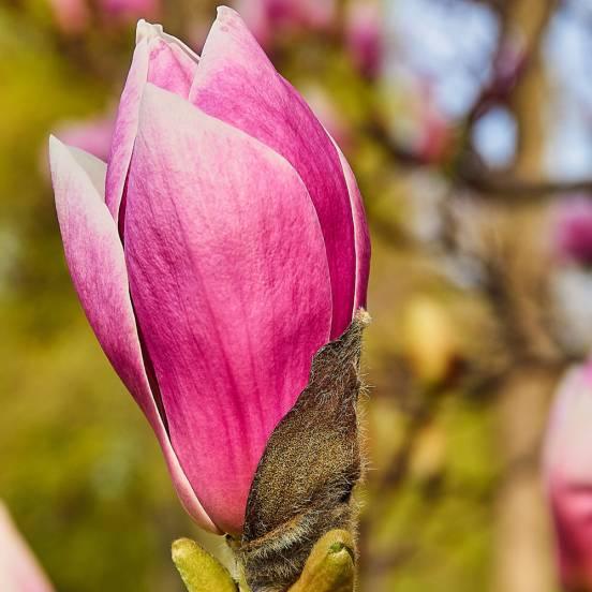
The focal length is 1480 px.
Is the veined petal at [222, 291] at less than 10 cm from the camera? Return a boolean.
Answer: false
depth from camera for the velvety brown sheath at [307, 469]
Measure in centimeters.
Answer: around 19 cm
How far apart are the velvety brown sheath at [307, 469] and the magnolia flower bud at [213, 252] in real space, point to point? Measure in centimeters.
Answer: around 3 cm
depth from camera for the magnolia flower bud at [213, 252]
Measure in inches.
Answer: around 7 in
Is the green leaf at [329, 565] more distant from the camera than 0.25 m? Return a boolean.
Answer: false
